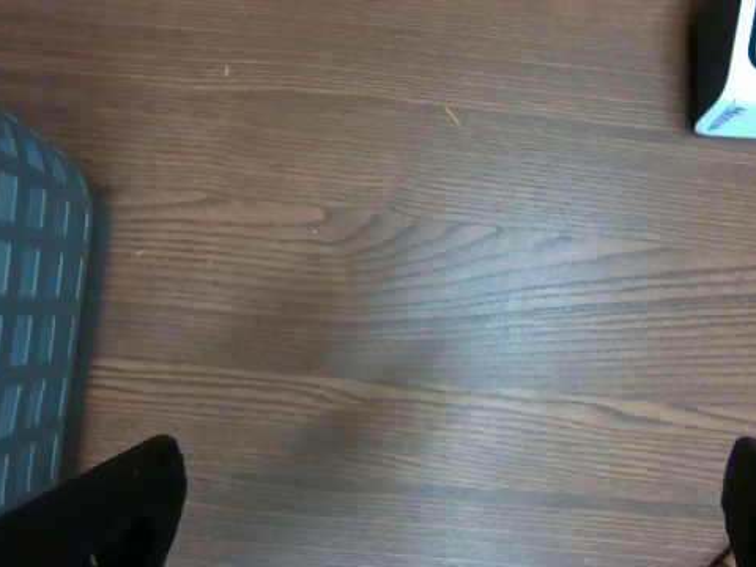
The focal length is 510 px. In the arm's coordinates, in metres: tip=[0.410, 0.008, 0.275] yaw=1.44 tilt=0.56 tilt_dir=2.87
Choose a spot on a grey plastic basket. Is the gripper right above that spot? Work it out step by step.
Grey plastic basket: pixel (21, 214)
Where the gripper would land: (412, 369)
Error right in the picture: about -0.213 m
Error up in the picture: about 0.087 m
Picture right, in the arm's axes = (cos(yaw), sin(yaw)) = (cos(1.44), sin(1.44)) = (0.130, 0.991)
Picture up, in the arm's axes = (-sin(yaw), cos(yaw)) = (-0.991, 0.130)
Move = error right * picture right + error up * picture up = -0.213 * (0.130, 0.991) + 0.087 * (-0.991, 0.130) = (-0.114, -0.200) m
Goal = tip + move = (0.410, 0.008) + (-0.114, -0.200) = (0.296, -0.192) m
Distance to move = sqrt((-0.114)^2 + (-0.200)^2) = 0.230 m
Lined up (within 0.02 m)? 0.230 >= 0.02, so no
